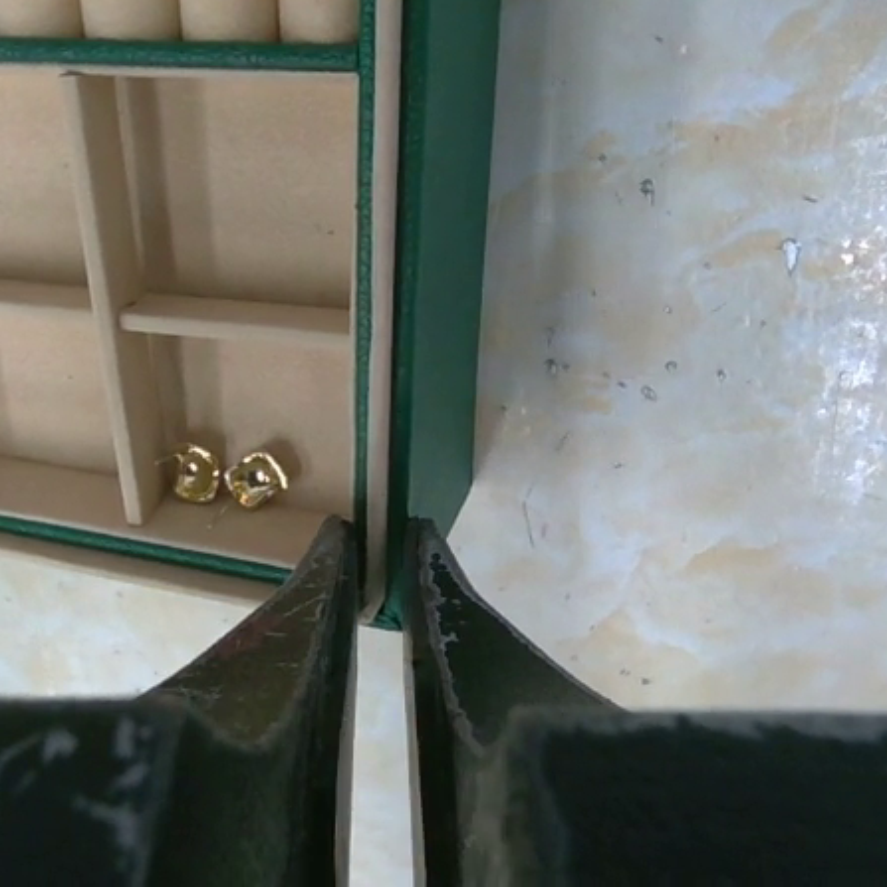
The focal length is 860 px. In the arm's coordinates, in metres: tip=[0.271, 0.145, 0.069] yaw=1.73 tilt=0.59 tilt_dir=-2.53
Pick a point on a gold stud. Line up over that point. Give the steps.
Gold stud: pixel (258, 481)
Spot straight below the gripper: (386, 534)
Error right in the image ~ -0.029 m
Error up in the image ~ 0.002 m
Image right, in the arm's axes = (cos(yaw), sin(yaw)) = (cos(1.73), sin(1.73)) = (-0.159, 0.987)
Image up, in the arm's axes = (-sin(yaw), cos(yaw)) = (-0.987, -0.159)
Move = error right * image right + error up * image up = -0.029 * (-0.159, 0.987) + 0.002 * (-0.987, -0.159) = (0.003, -0.029) m
Target = tip + move = (0.271, 0.145) + (0.003, -0.029) = (0.274, 0.116) m
Length of the move = sqrt(0.003**2 + (-0.029)**2) = 0.029 m
Lined up already (within 0.02 m)? 0.029 >= 0.02, so no
